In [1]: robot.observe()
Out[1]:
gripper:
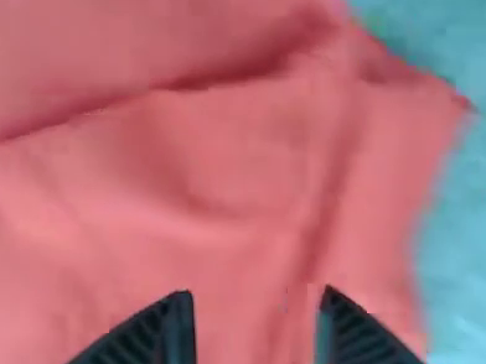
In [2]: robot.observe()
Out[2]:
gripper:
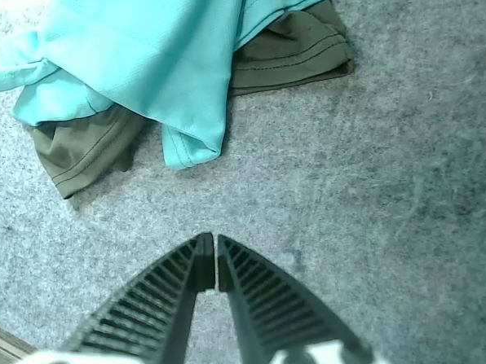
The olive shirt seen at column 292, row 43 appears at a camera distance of 9.1 inches.
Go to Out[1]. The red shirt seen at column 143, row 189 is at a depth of 6.8 inches.
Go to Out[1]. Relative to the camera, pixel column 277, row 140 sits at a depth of 6.7 inches.
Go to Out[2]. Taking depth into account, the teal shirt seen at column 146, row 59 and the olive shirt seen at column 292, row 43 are 3.6 inches apart.
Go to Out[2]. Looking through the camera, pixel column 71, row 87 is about 9.4 inches away.
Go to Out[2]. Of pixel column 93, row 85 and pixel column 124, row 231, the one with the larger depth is pixel column 124, row 231.
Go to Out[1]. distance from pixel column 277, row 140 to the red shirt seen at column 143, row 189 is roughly 1.7 inches
